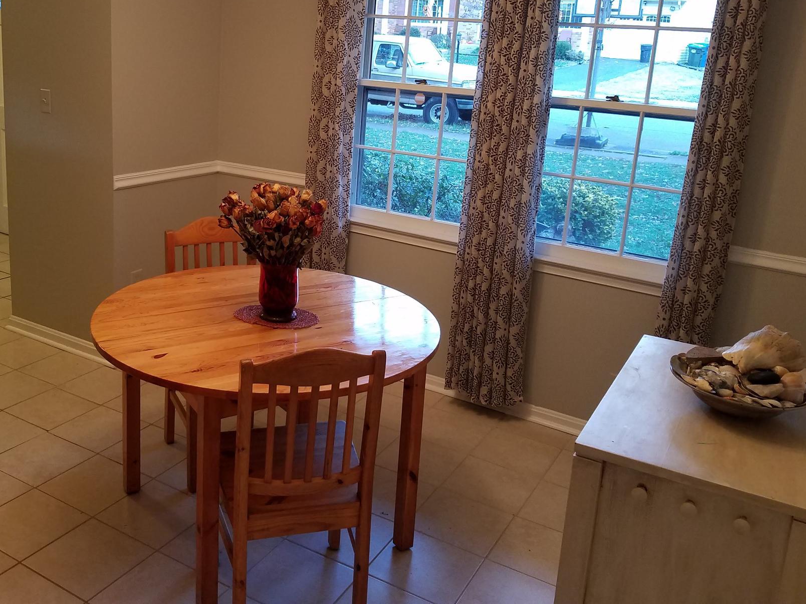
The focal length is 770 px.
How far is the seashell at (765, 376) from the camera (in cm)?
173.6
